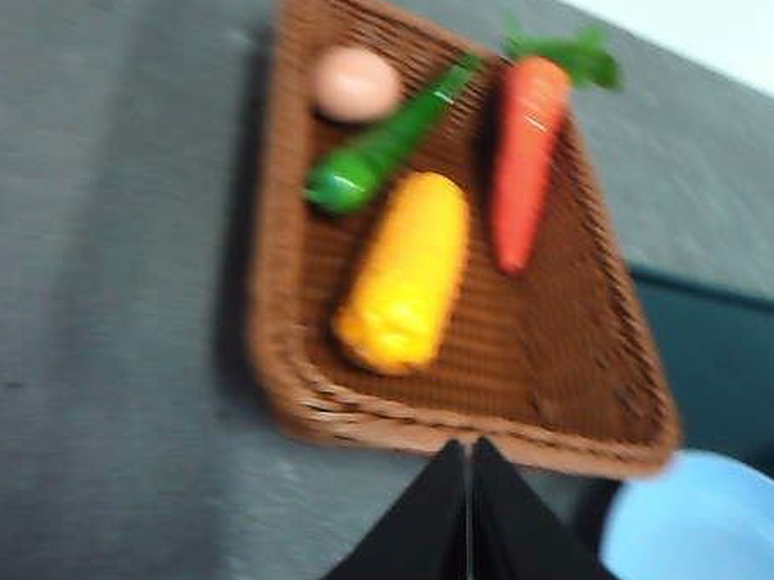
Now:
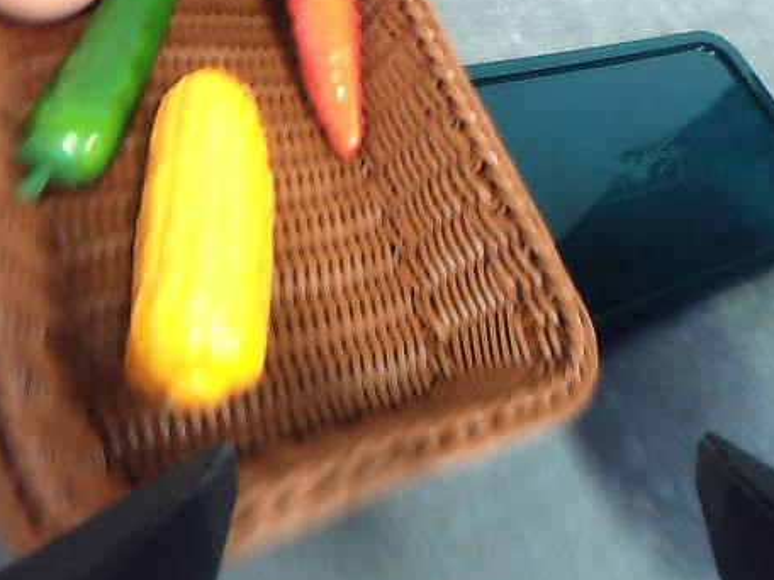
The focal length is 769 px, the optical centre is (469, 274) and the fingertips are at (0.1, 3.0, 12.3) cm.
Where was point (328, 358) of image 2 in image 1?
[457, 393]
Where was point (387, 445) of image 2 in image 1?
[508, 429]
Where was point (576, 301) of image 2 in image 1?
[671, 404]
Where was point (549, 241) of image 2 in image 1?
[657, 358]
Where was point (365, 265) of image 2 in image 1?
[498, 347]
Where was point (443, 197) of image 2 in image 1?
[576, 315]
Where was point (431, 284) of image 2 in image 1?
[547, 373]
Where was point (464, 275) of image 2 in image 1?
[577, 370]
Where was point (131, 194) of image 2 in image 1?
[354, 237]
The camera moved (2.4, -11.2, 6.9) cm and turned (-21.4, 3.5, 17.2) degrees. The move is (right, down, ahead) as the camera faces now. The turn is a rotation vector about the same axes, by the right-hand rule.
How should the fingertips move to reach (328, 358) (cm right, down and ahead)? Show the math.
Match in image 1: (457, 393)
Lens distortion: small
Corrected for the turn = (457, 393) rotated by (21.4, -3.5, -17.2) degrees = (402, 112)
Shift in y = 112 − 358 = -246 px
Pixels from centre = 112 − 274 = -162 px
Depth = (focal length × move down − pixels from centre × move ahead) / shift = (769 × (-11.2) − (-162) × 6.9) / (-246) = (-8612.8 − (-1117.8)) / (-246) = -7495 / (-246) = 30.5 cm
Right of the camera = (x − centre x) × depth / focal length = (328 − 469) × 30.5 / 769 = -5.6 cm
Down from the camera = (y − centre y) × depth / focal length = (358 − 274) × 30.5 / 769 = 3.3 cm
Offset = (right, down, depth) − fingertips = (-5.6, 3.3, 30.5) − (0.1, 3.0, 12.3) = (-5.7, 0.3, 18.2) cm
Between the fingers? no
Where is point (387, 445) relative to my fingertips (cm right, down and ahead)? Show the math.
Match in image 1: (508, 429)
Lens distortion: small
Corrected for the turn = (508, 429) rotated by (21.4, -3.5, -17.2) degrees = (462, 131)
Shift in y = 131 − 445 = -314 px
Pixels from centre = 131 − 274 = -143 px
Depth = (focal length × move down − pixels from centre × move ahead) / shift = (769 × (-11.2) − (-143) × 6.9) / (-314) = (-8612.8 − (-986.7)) / (-314) = -7626.1 / (-314) = 24.3 cm
Right of the camera = (x − centre x) × depth / focal length = (387 − 469) × 24.3 / 769 = -2.6 cm
Down from the camera = (y − centre y) × depth / focal length = (445 − 274) × 24.3 / 769 = 5.4 cm
Offset = (right, down, depth) − fingertips = (-2.6, 5.4, 24.3) − (0.1, 3.0, 12.3) = (-2.7, 2.4, 12.0) cm
Between the fingers? no
